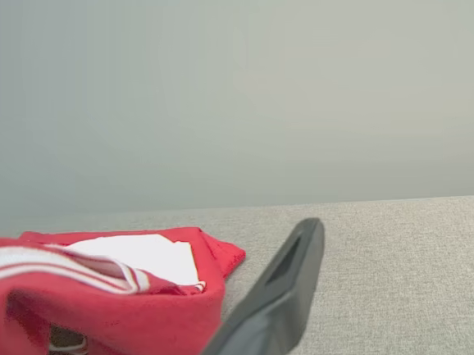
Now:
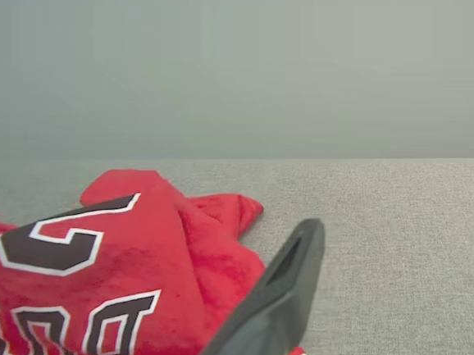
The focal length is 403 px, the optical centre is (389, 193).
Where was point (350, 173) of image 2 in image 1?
[357, 213]
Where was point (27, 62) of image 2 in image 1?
[53, 126]
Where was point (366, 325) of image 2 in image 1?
[378, 347]
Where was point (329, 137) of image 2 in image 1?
[334, 183]
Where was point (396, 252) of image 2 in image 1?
[403, 281]
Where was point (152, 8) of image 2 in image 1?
[170, 73]
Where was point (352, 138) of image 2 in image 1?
[356, 183]
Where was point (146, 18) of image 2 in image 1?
[165, 82]
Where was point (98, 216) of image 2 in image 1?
moved
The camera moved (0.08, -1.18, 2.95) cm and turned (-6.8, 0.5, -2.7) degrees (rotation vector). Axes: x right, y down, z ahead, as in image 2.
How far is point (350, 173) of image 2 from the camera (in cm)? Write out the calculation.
In image 1: (357, 213)
Lens distortion: small
With the camera's turn undone = (357, 213) rotated by (6.8, -0.5, 2.7) degrees = (354, 164)
Parallax in y = 164 - 173 = -9 px, too small to triangulate
Depth ~ 41.2 cm
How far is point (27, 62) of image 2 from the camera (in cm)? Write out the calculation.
In image 1: (53, 126)
Lens distortion: too large to triangulate
Depth ~ 57.9 cm
